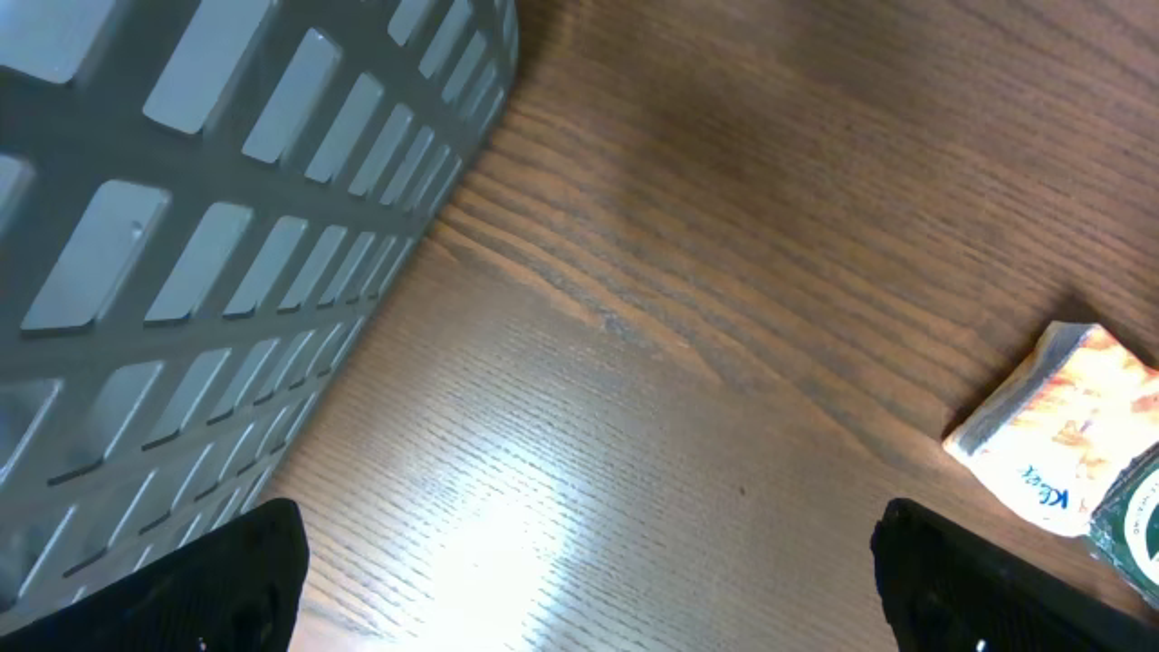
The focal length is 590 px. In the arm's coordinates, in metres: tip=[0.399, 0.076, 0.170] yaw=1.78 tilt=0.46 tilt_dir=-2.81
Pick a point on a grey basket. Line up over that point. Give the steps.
Grey basket: at (243, 134)
Going straight down, the gripper lands at: (604, 399)
Gap right in the picture ~ -0.068 m
Gap up in the picture ~ 0.071 m
Picture right, in the arm's axes = (cos(yaw), sin(yaw)) = (cos(1.78), sin(1.78)) = (-0.208, 0.978)
Picture up, in the arm's axes = (-sin(yaw), cos(yaw)) = (-0.978, -0.208)
Move = gap right * picture right + gap up * picture up = -0.068 * (-0.208, 0.978) + 0.071 * (-0.978, -0.208) = (-0.055, -0.081) m
Goal = tip + move = (0.399, 0.076) + (-0.055, -0.081) = (0.344, -0.005) m
Distance to move = sqrt((-0.055)**2 + (-0.081)**2) = 0.098 m
Lined up to begin with (within 0.02 m)? 0.098 >= 0.02, so no
